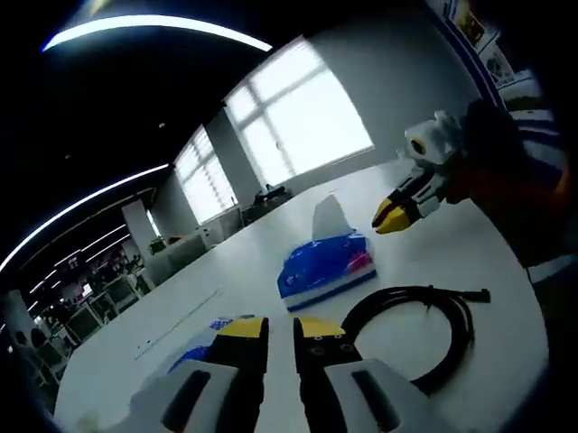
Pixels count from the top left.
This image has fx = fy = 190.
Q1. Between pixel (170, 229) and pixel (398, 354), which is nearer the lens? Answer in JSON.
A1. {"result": "pixel (398, 354)"}

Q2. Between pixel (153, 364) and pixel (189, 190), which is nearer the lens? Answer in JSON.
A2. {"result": "pixel (153, 364)"}

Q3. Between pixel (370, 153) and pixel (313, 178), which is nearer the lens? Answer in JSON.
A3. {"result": "pixel (370, 153)"}

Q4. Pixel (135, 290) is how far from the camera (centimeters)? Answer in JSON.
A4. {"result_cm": 196}

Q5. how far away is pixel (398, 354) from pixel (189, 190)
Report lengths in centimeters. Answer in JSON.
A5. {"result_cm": 498}

